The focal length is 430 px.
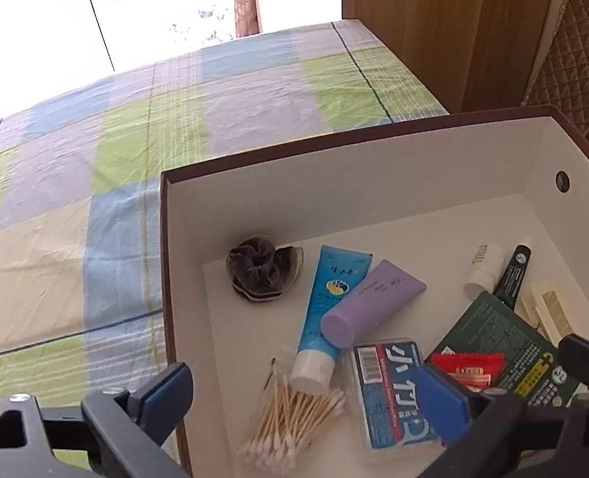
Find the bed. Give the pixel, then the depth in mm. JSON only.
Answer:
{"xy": [54, 221], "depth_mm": 444}

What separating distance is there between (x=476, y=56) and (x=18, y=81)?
1813mm

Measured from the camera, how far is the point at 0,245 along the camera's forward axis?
0.430m

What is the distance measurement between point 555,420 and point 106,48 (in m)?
1.883

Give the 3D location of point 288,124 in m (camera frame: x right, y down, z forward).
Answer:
(-0.007, -0.139, 0.508)

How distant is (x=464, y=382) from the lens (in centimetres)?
26.2

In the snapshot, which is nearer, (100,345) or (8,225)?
(100,345)

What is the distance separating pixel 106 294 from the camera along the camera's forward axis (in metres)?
0.381

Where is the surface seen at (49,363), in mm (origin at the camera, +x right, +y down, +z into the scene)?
(-229, 111, 340)

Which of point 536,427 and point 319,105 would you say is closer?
point 536,427

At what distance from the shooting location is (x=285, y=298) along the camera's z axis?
363 millimetres

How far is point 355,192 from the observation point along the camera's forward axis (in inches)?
14.28

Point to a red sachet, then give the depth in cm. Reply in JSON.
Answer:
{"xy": [467, 368], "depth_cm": 26.9}

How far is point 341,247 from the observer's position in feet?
1.280

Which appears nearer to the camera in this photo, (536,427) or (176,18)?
(536,427)

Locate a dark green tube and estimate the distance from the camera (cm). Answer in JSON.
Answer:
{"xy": [515, 273], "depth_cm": 34.4}

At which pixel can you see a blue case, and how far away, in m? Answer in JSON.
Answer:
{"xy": [391, 394], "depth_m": 0.270}

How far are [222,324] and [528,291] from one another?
260 millimetres

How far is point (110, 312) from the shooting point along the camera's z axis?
369 mm

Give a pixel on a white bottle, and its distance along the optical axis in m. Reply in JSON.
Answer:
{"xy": [483, 270], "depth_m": 0.336}

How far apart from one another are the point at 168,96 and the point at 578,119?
0.752 m

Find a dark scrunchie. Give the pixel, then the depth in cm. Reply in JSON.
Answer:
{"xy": [263, 270], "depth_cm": 34.6}

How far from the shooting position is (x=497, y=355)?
264 mm
